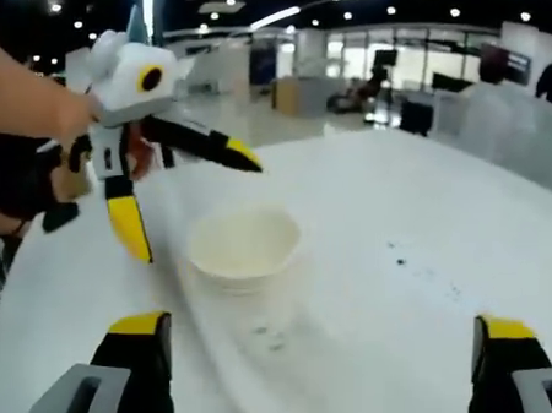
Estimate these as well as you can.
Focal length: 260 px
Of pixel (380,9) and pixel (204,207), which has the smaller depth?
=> Pixel (204,207)
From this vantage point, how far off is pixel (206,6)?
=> 162.8 inches
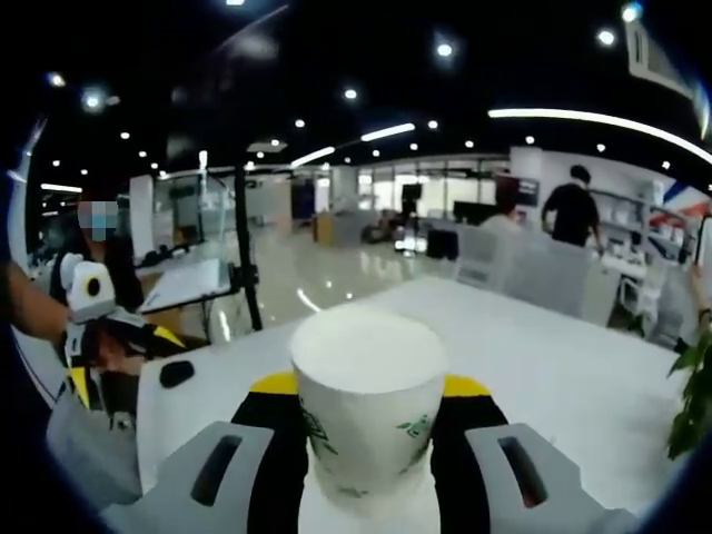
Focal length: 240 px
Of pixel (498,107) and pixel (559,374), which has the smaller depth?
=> Pixel (559,374)
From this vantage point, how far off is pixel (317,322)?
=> 3.3 inches
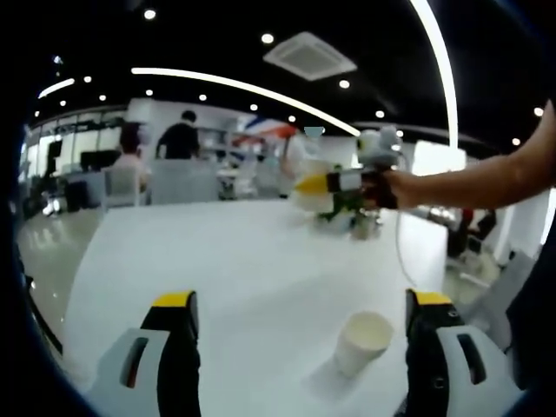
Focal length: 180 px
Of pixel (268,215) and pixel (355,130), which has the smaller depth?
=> Pixel (268,215)
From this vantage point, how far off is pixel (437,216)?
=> 94.5 inches
